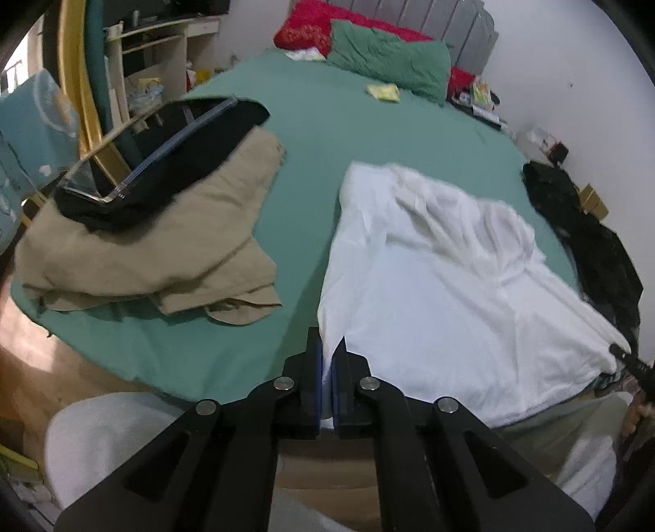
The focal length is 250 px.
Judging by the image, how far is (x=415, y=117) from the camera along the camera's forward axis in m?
0.679

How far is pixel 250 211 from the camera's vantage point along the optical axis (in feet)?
0.952

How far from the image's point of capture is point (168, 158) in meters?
0.210

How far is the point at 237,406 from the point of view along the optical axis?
0.066 metres

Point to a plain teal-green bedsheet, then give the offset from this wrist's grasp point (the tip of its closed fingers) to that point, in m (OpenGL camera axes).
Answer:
(348, 123), offset (0.060, 0.374, -0.393)

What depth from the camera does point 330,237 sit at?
31.2cm

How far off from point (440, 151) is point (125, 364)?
73.8 cm

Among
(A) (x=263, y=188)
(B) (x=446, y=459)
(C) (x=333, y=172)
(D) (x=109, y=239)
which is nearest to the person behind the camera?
(B) (x=446, y=459)

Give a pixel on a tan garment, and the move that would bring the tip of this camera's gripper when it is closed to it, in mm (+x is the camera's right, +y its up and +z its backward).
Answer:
(156, 246), offset (-140, 53, -48)

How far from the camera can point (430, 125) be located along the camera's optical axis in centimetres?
67.1

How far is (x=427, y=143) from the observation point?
1.853 feet

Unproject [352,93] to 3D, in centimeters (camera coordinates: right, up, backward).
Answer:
(9.8, 57.8, -68.8)

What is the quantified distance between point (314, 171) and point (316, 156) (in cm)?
4.9

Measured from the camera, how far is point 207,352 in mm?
199

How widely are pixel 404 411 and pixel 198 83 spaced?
2004 mm

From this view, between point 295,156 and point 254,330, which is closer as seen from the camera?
point 254,330

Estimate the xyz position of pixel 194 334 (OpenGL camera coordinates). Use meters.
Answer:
(-0.118, -0.061, -0.205)

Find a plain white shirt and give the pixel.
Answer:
(442, 295)

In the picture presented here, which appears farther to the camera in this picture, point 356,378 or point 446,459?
point 356,378

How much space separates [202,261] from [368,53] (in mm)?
1269
